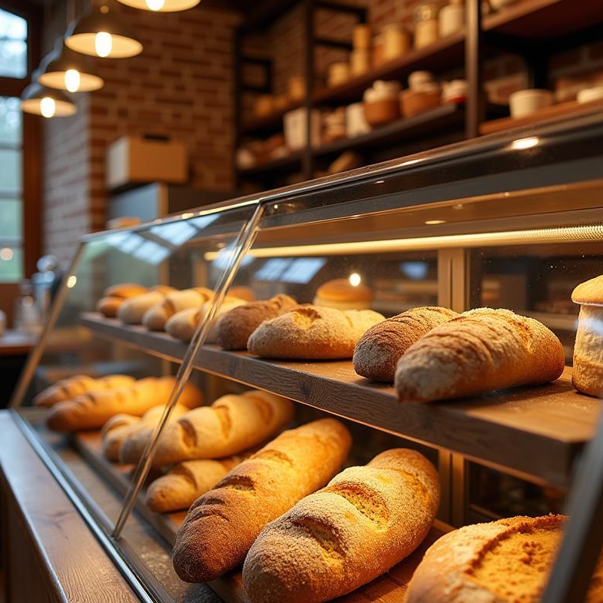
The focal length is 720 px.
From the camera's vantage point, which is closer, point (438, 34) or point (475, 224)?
point (475, 224)

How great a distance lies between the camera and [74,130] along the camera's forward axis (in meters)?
5.26

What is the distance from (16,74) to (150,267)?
14.3 feet

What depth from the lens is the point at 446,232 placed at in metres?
1.26

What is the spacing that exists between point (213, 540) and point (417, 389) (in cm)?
50

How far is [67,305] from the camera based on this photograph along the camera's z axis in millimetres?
2722

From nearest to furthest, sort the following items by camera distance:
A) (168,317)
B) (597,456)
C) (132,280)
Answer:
1. (597,456)
2. (168,317)
3. (132,280)

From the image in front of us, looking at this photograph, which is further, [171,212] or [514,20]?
[171,212]

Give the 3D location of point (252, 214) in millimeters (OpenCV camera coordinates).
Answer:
(-95, -168, 1418)

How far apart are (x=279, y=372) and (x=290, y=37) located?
14.5 ft

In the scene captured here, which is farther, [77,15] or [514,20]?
[77,15]

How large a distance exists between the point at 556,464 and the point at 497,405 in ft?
0.55

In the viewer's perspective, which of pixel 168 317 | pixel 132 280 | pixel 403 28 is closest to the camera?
pixel 168 317

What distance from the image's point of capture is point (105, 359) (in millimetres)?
2713

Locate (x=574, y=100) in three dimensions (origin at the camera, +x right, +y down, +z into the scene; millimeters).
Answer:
(1077, -792, 2832)

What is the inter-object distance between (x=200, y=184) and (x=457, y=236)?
4.01 meters

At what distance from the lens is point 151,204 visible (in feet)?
13.9

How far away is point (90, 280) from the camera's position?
8.76 ft

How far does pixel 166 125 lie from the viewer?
5151 millimetres

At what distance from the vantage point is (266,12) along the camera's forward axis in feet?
16.0

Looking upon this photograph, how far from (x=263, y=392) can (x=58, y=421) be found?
852 mm

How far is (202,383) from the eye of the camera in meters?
1.69

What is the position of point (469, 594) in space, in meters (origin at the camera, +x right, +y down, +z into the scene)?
(0.18, 0.31, 0.75)
